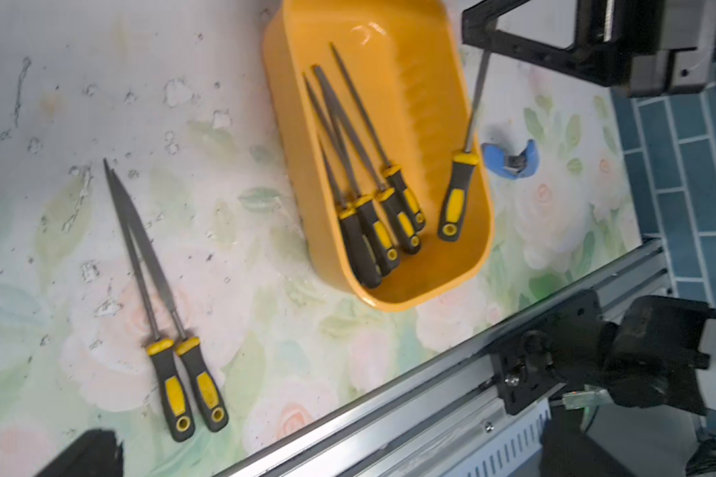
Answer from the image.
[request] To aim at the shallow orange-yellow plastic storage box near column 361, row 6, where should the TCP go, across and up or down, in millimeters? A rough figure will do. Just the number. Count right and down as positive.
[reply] (28, -35)
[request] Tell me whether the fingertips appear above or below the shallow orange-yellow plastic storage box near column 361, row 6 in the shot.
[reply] below
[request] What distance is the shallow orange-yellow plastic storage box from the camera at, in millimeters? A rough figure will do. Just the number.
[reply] 385
